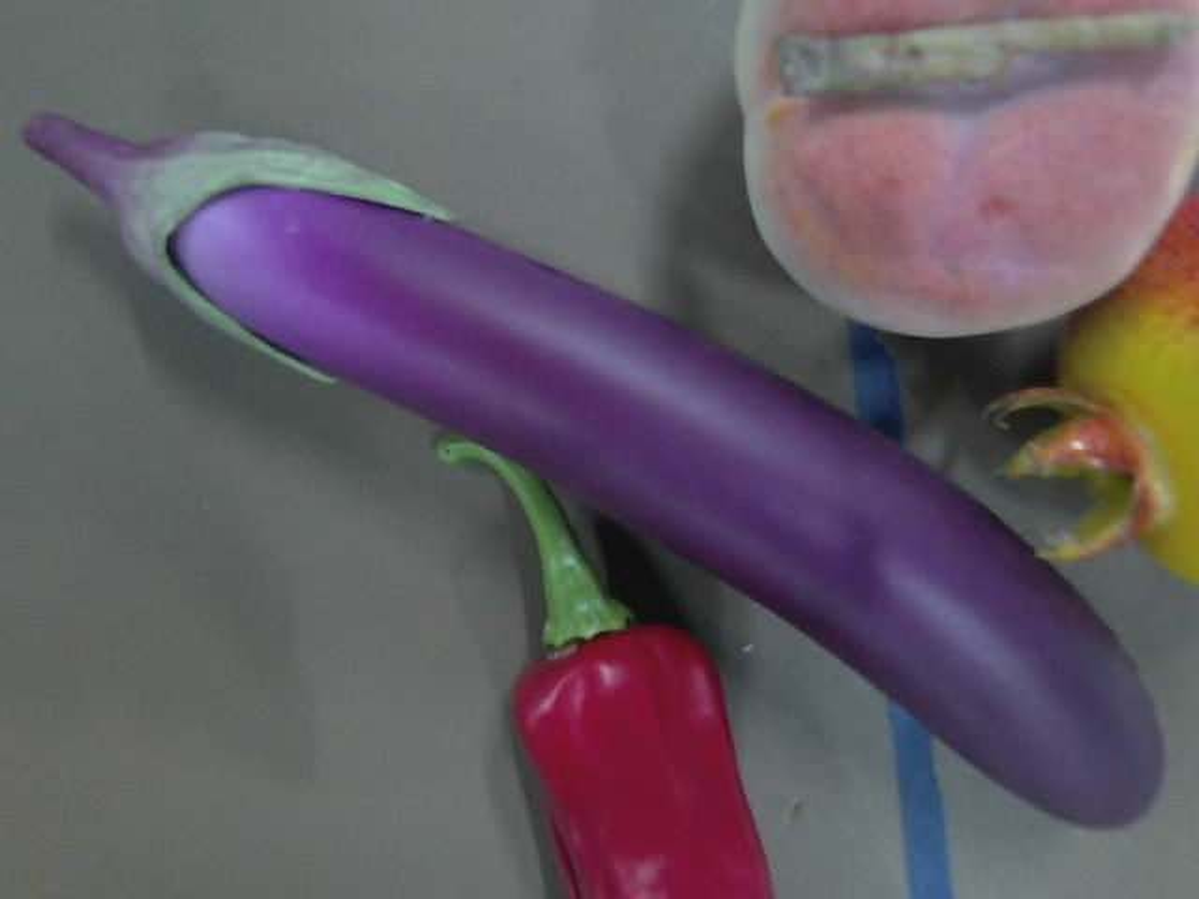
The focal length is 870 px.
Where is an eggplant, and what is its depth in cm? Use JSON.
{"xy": [319, 261], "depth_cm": 14.9}
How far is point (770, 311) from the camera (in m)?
0.19
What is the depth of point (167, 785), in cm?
19.5
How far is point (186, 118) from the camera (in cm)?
18.3
